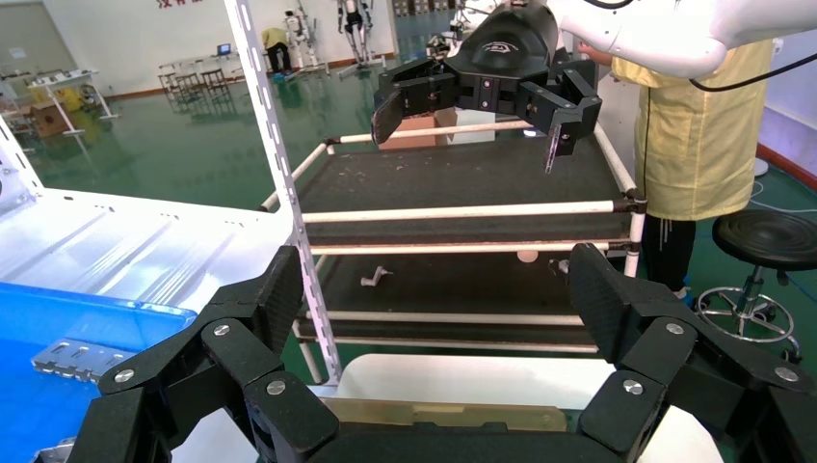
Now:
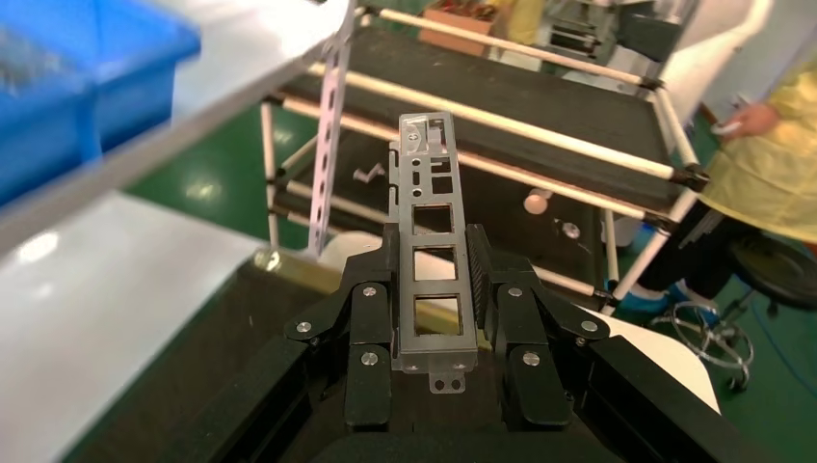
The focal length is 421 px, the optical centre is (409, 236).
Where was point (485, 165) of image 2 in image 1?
[460, 248]
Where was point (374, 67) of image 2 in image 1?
[347, 192]
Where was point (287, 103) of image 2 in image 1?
hidden
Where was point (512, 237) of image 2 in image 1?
[511, 292]
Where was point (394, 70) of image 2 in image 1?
[363, 190]
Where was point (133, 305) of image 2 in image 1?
out of view
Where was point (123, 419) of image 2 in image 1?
out of view
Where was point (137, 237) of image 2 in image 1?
hidden
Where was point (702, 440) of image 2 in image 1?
on the gripper
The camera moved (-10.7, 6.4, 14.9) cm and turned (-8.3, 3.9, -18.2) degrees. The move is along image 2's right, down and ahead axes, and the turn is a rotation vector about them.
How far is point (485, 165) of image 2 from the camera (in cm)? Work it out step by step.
Match in image 1: (460, 248)
Lens distortion: small
Without the rotation = (460, 248) rotated by (8.3, -3.9, 18.2) degrees = (435, 199)
Shift in x = 435 - 485 = -50 px
Pixels from centre = 435 - 409 = 26 px
Depth = (focal length * move right - pixels from centre * move ahead) / shift = (421 * (-10.7) - 26 * 14.9) / (-50) = (-4504.7 - 387.4) / (-50) = -4892.1 / (-50) = 97.8 cm
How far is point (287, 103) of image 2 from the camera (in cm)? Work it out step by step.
Match in image 1: hidden, so can't triangulate
Estimated depth ~ 111.0 cm
